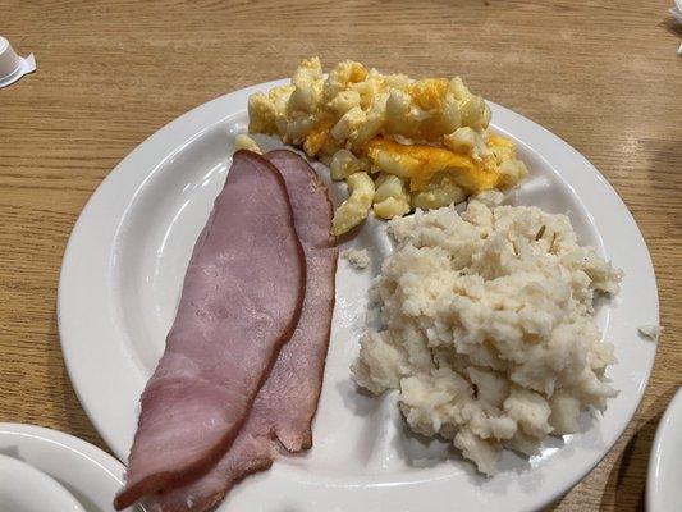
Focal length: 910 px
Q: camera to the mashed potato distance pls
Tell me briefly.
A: Depth: 34.2cm.
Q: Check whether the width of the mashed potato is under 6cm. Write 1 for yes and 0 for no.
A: 0
